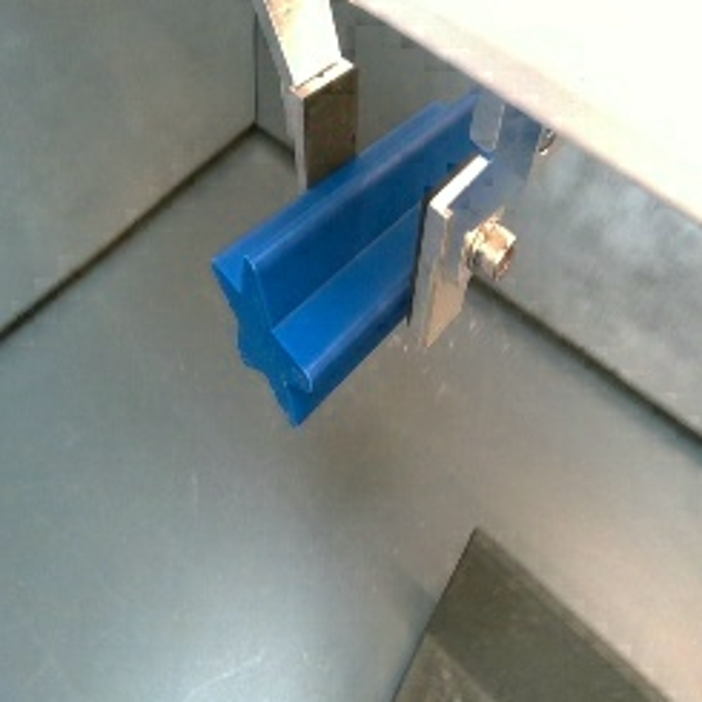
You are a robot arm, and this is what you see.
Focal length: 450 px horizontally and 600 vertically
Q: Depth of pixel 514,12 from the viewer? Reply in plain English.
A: From where the picture was taken, pixel 514,12 is about 6.8 centimetres away.
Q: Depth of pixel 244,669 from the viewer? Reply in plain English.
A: From where the picture was taken, pixel 244,669 is about 18.3 centimetres away.
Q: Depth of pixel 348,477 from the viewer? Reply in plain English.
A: From where the picture was taken, pixel 348,477 is about 22.3 centimetres away.
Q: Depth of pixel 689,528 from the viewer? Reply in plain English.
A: From where the picture was taken, pixel 689,528 is about 21.8 centimetres away.
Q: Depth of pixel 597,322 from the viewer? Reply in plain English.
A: From where the picture was taken, pixel 597,322 is about 24.9 centimetres away.
